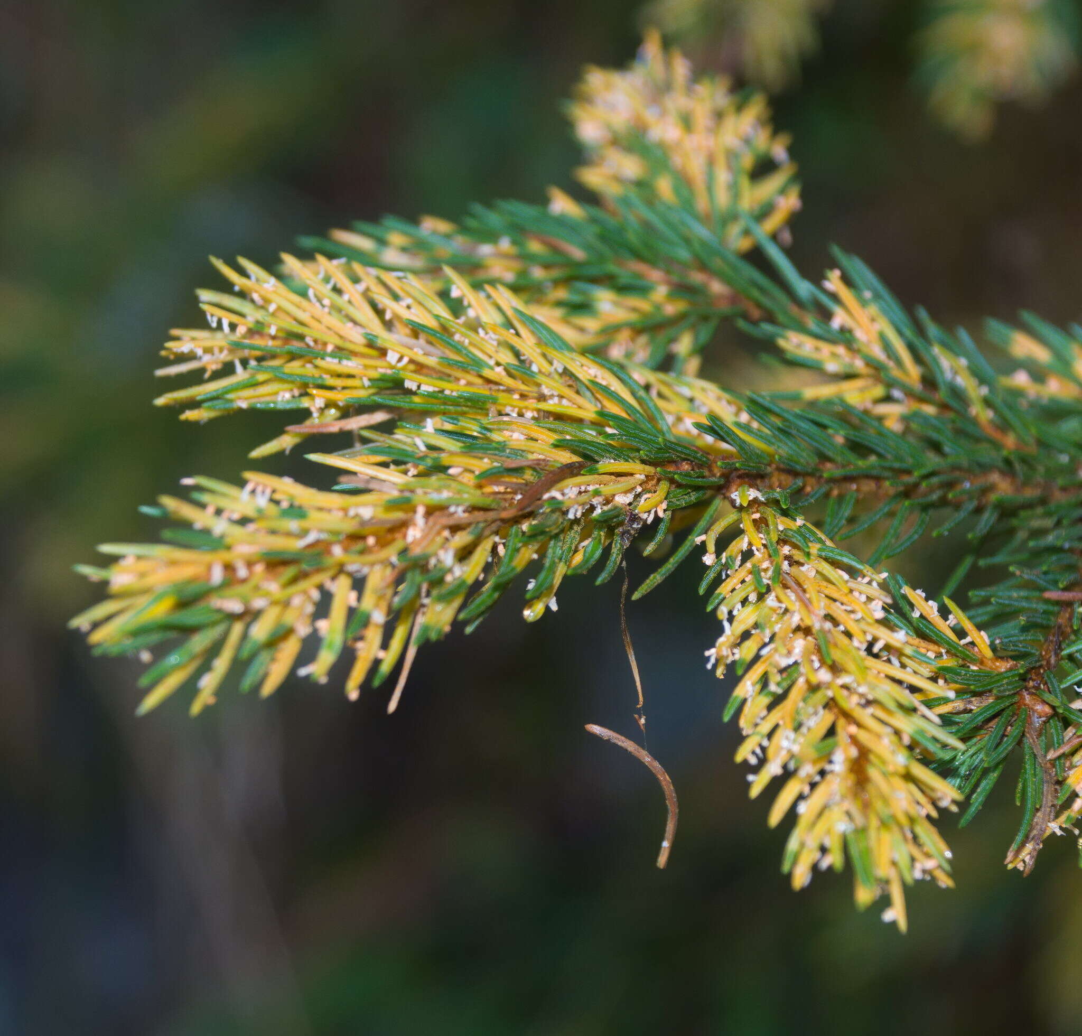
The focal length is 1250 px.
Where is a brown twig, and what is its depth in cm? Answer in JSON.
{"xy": [631, 654], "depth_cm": 16.6}
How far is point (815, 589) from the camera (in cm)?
16.0
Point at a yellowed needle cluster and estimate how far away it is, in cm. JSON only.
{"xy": [831, 704], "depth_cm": 15.3}
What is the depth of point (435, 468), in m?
0.16
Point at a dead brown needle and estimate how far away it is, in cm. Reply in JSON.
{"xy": [661, 781], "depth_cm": 16.2}
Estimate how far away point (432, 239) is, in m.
0.22
